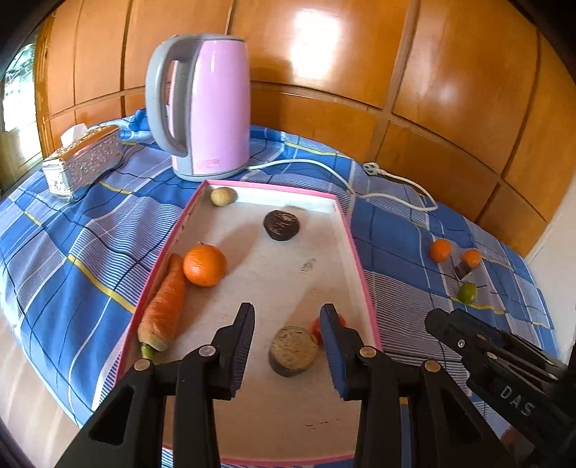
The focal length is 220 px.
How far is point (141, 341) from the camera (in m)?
0.123
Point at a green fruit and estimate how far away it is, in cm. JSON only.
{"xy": [467, 293], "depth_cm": 23.7}
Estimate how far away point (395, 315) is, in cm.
21.4
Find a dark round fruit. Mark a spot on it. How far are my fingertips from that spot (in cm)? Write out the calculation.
Where the fingertips would meet: pixel (285, 308), depth ~ 13.1 cm
Dark round fruit: pixel (282, 225), depth ~ 24.5 cm
Forward = object depth - fingertip depth = 24.5 - 13.1 = 11.4 cm
Right of the fingertips ~ -0.4 cm
Down from the fingertips ~ -6.3 cm
Straight-line distance = sqrt(forward**2 + right**2 + down**2) = sqrt(11.4**2 + (-0.4)**2 + (-6.3)**2) = 13.0 cm
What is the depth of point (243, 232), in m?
0.258
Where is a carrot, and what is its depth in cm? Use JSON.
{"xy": [164, 306], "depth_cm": 14.7}
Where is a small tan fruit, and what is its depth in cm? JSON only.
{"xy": [223, 196], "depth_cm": 27.7}
